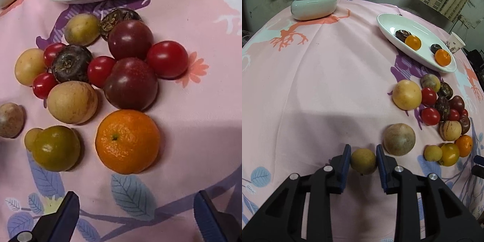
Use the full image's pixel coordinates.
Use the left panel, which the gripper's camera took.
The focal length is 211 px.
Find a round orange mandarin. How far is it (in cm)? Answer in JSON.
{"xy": [128, 140], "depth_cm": 13.1}
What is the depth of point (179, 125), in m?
0.15
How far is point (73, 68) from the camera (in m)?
0.17
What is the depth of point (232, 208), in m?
0.13
